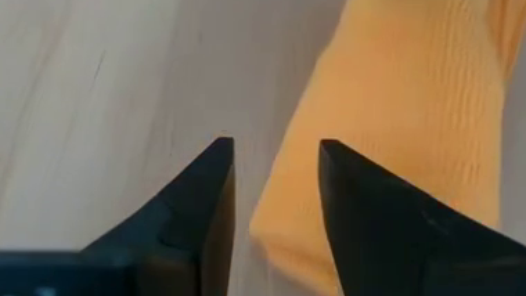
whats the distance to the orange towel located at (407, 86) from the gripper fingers roughly 3.2in
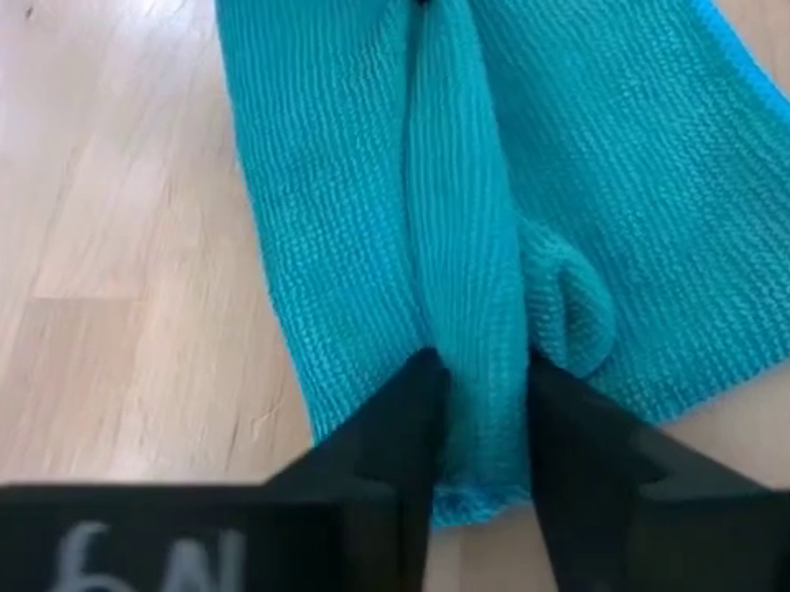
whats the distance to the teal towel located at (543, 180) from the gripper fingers roughly 2.1in
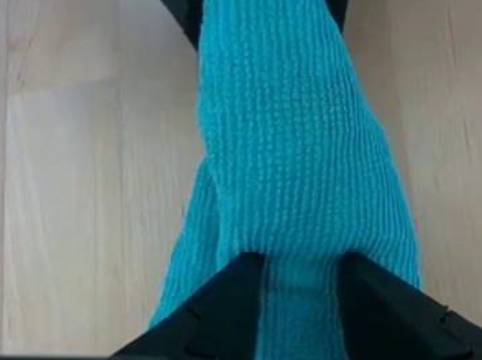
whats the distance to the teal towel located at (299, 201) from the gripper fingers roughly 0.8in
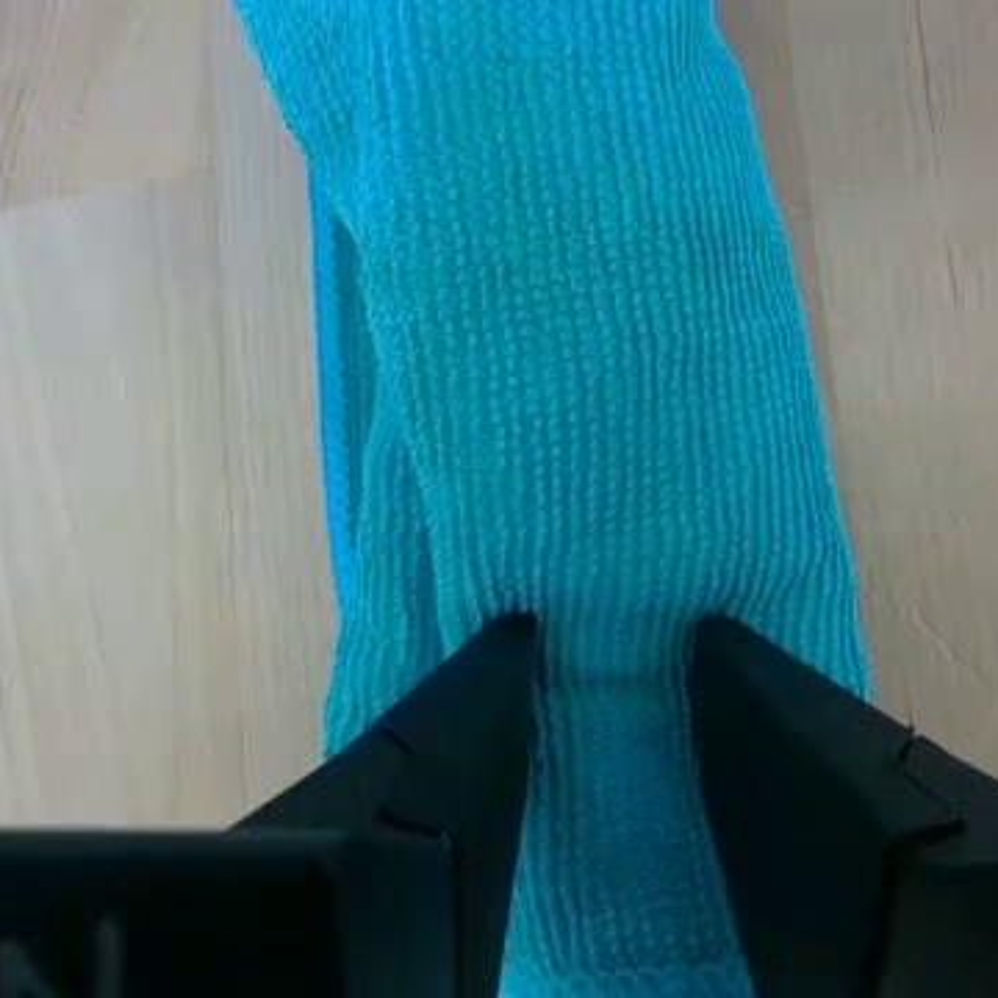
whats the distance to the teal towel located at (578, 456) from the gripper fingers roughly 1.0in
